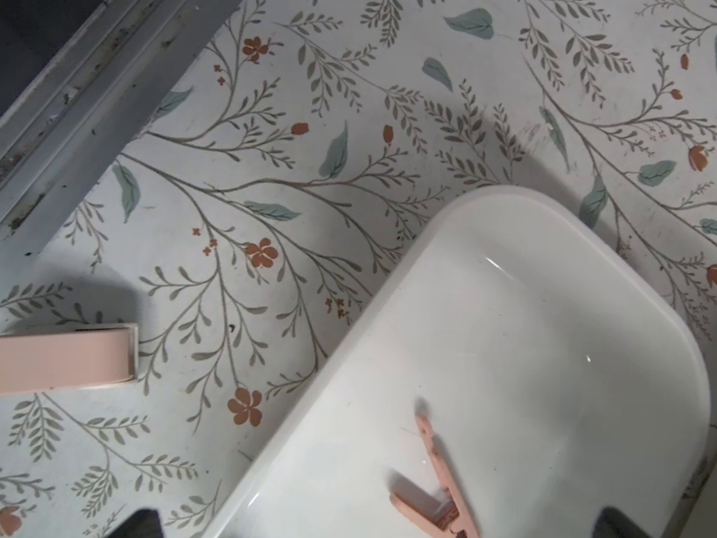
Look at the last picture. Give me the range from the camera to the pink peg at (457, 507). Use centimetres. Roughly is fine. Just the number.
22
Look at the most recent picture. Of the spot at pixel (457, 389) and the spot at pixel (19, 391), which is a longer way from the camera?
spot at pixel (457, 389)
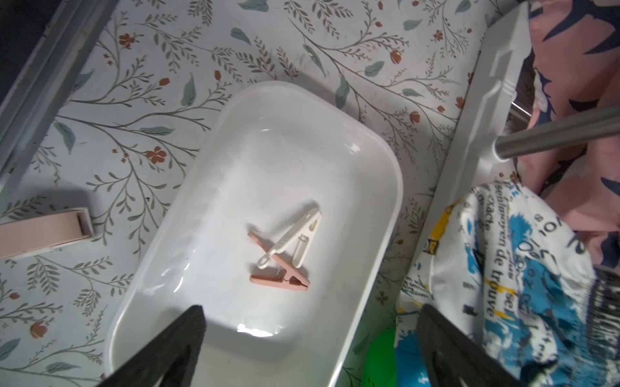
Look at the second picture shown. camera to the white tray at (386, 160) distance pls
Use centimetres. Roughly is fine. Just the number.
19
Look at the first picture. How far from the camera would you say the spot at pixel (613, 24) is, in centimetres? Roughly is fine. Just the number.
28
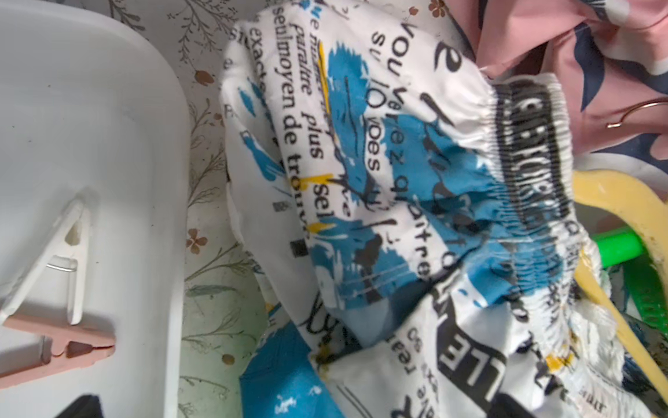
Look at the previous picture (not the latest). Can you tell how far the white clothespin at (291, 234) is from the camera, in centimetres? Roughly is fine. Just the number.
21
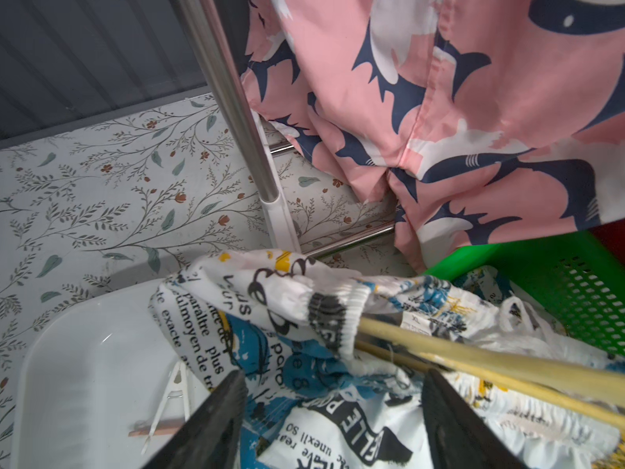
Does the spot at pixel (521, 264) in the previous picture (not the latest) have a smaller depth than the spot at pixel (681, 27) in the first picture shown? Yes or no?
yes
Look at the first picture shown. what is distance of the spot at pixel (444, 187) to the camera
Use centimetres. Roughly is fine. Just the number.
25
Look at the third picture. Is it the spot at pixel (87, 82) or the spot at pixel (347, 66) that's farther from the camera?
spot at pixel (87, 82)
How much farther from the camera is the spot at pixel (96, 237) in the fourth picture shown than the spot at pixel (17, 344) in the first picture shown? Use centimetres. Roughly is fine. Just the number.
20
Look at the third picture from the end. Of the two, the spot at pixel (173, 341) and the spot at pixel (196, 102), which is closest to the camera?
spot at pixel (173, 341)
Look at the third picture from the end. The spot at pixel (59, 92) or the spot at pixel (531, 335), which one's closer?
spot at pixel (531, 335)
